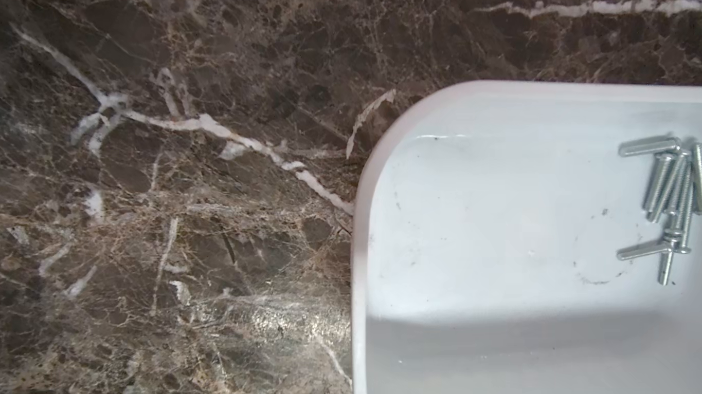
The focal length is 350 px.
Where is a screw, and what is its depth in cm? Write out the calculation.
Pixel: (664, 143)
Edge pixels: (618, 149), (680, 142)
Size in the image = √((680 - 618)² + (149 - 142)²) = 62 px
Real size ≈ 3.9 cm
Depth = focal length × real size / size in the image = 350 × 3.9 / 62 = 22.0 cm
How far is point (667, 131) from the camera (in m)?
0.206
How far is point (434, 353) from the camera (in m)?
0.222
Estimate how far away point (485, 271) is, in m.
0.213
